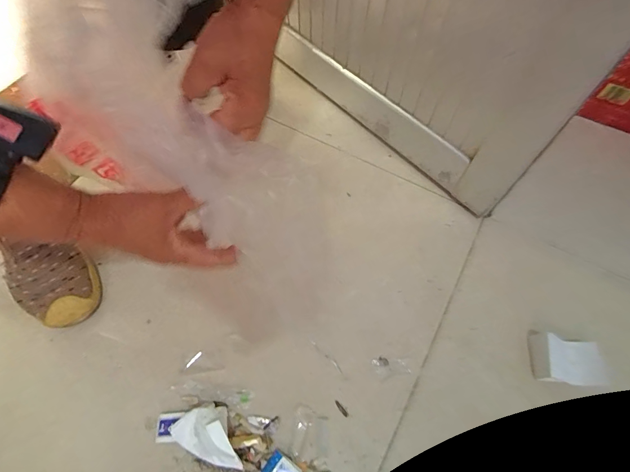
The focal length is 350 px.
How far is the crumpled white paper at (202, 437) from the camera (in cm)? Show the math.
Endpoints: (172, 425), (243, 469)
True size ≈ 9.4 cm
Size in pixels = sqrt((243 - 172)^2 + (469 - 425)^2) = 84 px
Distance from the camera = focal length * true size / size in pixels = 350 * 9.4 / 84 = 39.2 cm
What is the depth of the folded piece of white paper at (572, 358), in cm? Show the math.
Endpoints: (529, 354), (606, 365)
True size ≈ 9.6 cm
Size in pixels = sqrt((606 - 529)^2 + (365 - 354)^2) = 78 px
Distance from the camera = focal length * true size / size in pixels = 350 * 9.6 / 78 = 43.1 cm
